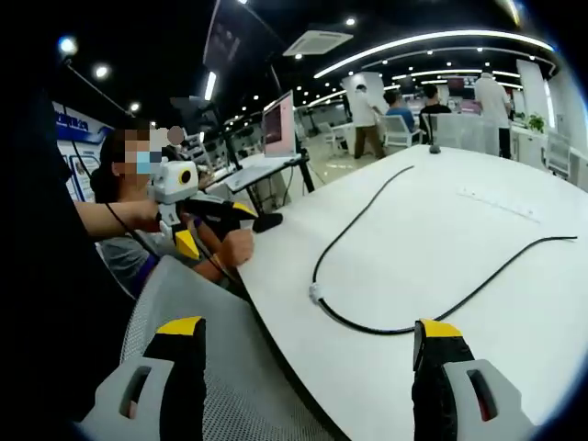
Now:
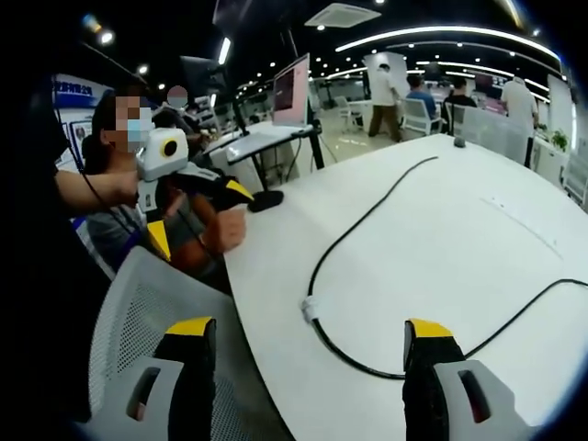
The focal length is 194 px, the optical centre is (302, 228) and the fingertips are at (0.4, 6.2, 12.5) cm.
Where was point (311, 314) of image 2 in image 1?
[317, 295]
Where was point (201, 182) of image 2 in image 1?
[211, 205]
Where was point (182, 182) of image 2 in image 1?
[193, 207]
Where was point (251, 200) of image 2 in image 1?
[256, 218]
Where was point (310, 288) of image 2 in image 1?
[314, 277]
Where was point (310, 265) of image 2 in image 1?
[312, 263]
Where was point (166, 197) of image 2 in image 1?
[182, 220]
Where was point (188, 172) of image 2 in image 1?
[199, 198]
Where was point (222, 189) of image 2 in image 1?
[230, 210]
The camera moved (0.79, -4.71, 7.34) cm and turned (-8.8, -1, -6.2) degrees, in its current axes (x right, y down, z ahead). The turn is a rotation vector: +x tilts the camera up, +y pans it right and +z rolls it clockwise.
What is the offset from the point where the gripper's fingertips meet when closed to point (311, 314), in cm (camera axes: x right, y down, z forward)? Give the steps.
Match in image 1: (317, 295)
Lens distortion: small
Without the rotation = (317, 295) rotated by (8.8, 1, 6.2) degrees = (314, 265)
Shift in y = 265 - 314 = -49 px
Pixels from centre = 265 - 228 = 37 px
Depth = (focal length × move down - pixels from centre × move ahead) / shift = (194 × (-4.71) - 37 × 7.34) / (-49) = (-913.74 - 271.58) / (-49) = -1185.32 / (-49) = 24.2 cm
Right of the camera ≈ 1.1 cm
Down from the camera ≈ 11.5 cm
Offset = (right, down, depth) - fingertips = (1.1, 11.5, 24.2) - (0.4, 6.2, 12.5) = (0.7, 5.3, 11.7) cm
Between the fingers? no
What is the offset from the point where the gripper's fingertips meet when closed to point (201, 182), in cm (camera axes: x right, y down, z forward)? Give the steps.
Match in image 1: (211, 205)
Lens distortion: too large to triangulate
Depth ≈ 25.8 cm
Right of the camera ≈ -15.2 cm
Down from the camera ≈ -6.9 cm
Offset = (right, down, depth) - fingertips = (-15.2, -6.9, 25.8) - (0.4, 6.2, 12.5) = (-15.6, -13.1, 13.3) cm
Between the fingers? no
